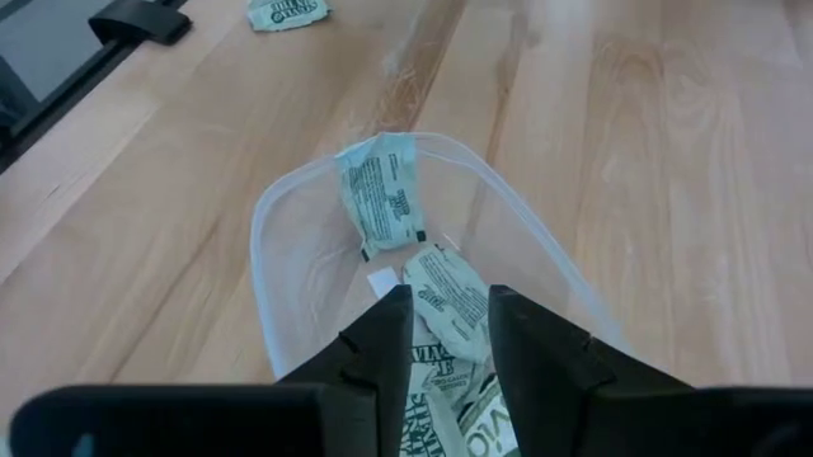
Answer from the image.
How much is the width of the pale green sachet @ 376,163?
3.1 cm
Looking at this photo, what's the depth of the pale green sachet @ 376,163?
16.0 cm
